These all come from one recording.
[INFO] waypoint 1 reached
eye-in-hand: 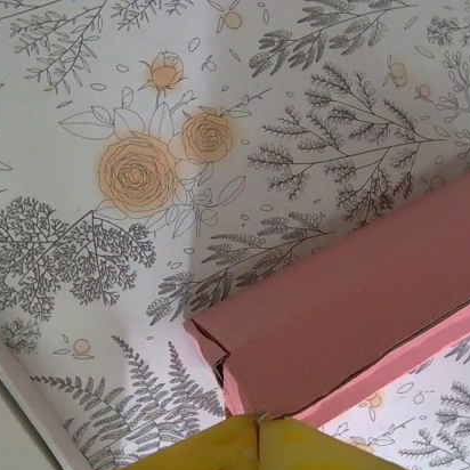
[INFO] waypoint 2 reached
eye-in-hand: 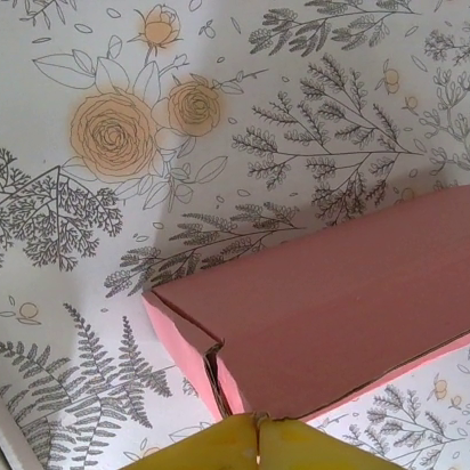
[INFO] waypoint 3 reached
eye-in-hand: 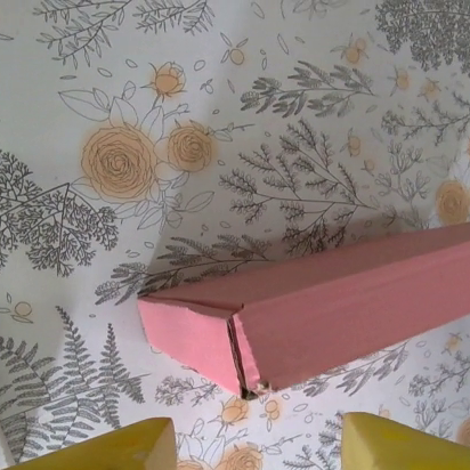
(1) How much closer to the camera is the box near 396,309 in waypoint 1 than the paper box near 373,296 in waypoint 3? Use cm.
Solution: 2.8 cm
